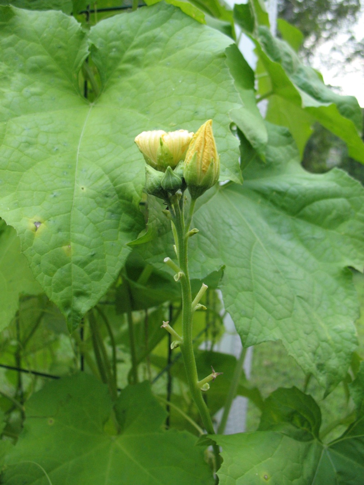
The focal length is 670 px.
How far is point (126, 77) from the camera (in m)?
0.475
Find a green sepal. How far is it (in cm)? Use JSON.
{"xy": [199, 178], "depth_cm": 36.0}
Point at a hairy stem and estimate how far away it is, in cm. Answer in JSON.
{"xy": [188, 316], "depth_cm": 38.0}
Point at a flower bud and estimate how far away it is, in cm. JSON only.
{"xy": [202, 161], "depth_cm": 35.8}
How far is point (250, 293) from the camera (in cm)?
46.3
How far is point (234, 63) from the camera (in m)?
0.527
